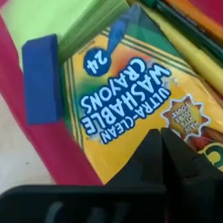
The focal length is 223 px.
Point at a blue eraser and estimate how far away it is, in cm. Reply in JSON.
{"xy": [41, 78], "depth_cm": 12.6}
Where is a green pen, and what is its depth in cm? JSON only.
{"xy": [207, 44], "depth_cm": 13.6}
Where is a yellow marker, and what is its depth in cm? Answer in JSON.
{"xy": [214, 78], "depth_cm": 13.2}
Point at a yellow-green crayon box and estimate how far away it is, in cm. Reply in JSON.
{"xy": [145, 105], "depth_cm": 12.1}
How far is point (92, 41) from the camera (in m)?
0.130
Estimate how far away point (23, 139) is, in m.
0.166
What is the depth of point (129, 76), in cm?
12.3
